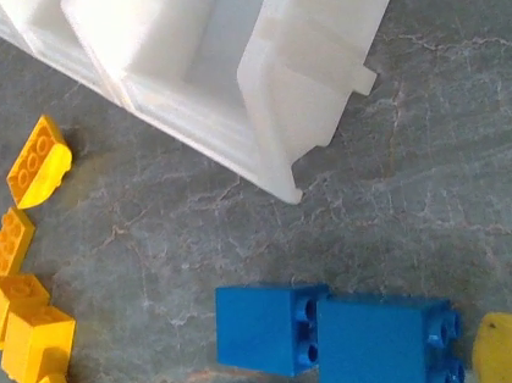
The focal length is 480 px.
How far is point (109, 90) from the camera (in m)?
0.26
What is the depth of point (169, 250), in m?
0.27
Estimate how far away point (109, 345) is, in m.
0.30
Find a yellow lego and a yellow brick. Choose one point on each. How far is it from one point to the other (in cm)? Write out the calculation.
Yellow lego: pixel (42, 164), depth ≈ 33.2 cm
Yellow brick: pixel (10, 292), depth ≈ 33.5 cm
Difference in the image plane ≈ 9.4 cm
Depth difference = 33.5 - 33.2 = 0.3 cm
Straight-line distance = √(difference in the image plane² + depth difference²) = √(9.4² + 0.3²) = 9.4 cm
